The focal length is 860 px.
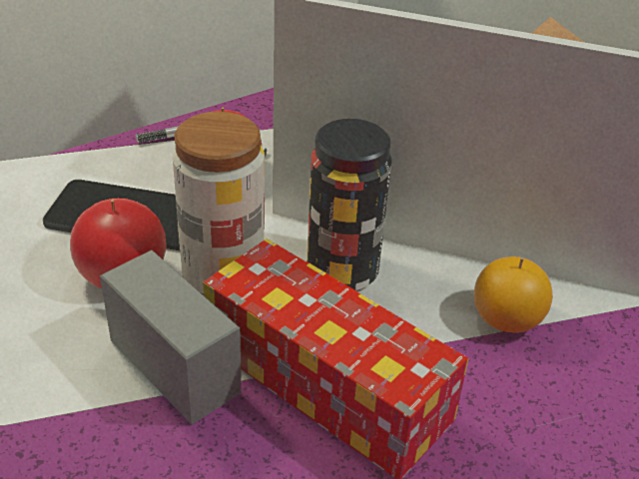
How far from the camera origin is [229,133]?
25.45 inches

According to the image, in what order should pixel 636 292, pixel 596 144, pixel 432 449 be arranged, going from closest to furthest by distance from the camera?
1. pixel 432 449
2. pixel 596 144
3. pixel 636 292

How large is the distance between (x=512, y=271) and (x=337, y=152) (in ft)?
0.556

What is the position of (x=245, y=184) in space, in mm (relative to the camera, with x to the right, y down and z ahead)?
(-56, -42, 643)

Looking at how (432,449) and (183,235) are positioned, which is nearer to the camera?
(432,449)

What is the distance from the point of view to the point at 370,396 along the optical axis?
1.860 feet

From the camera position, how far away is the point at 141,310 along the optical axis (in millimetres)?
610

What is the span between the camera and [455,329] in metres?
0.710

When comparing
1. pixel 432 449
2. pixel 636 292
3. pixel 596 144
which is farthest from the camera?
pixel 636 292

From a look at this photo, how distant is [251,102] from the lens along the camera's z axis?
3.189 ft

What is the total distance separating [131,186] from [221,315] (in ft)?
0.920

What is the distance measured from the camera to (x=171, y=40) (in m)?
1.222

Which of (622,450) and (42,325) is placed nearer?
(622,450)

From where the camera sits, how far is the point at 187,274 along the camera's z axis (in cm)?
71.0

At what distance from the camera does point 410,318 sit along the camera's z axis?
717 millimetres

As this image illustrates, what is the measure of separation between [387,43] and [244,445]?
1.068 ft

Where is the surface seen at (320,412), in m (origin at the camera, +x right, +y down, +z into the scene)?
(0.001, 0.125, 0.618)

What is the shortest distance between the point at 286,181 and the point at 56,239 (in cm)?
21.4

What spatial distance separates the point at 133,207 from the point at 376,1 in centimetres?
38.5

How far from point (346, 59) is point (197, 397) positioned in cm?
29.2

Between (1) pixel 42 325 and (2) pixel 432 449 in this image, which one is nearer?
(2) pixel 432 449

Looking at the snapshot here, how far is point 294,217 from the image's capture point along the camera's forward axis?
81.2cm

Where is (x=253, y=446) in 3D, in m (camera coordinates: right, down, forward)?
(-0.047, 0.148, 0.612)
